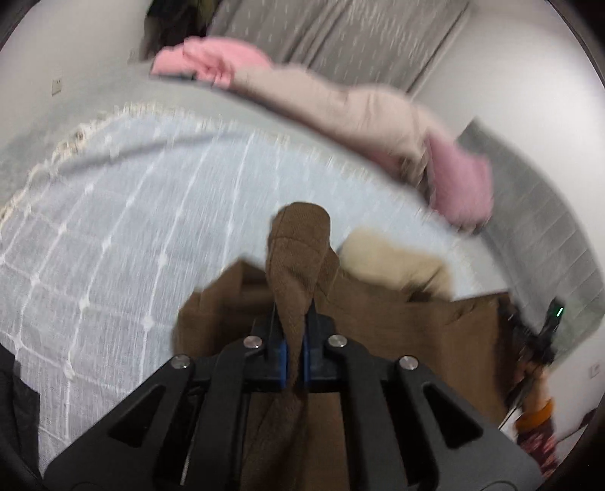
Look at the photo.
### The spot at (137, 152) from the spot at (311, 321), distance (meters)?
Roughly 0.335m

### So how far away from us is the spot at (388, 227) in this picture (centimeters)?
Roughly 48.1cm

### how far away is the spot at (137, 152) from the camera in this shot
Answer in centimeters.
Roughly 26.3cm

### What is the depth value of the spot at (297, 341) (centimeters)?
Roughly 8.3cm

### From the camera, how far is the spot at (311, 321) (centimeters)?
Roughly 9.0cm

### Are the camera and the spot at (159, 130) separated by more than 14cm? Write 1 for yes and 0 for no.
1

